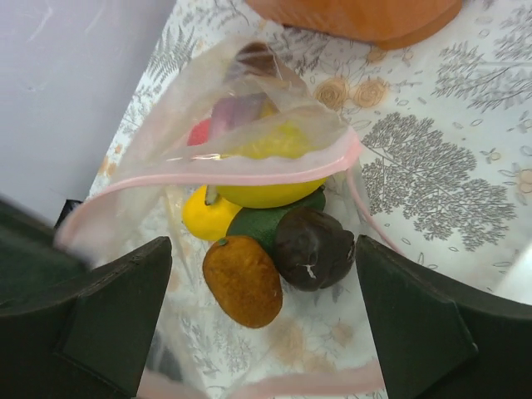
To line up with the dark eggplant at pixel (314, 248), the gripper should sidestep right.
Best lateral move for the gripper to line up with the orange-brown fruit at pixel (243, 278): left.
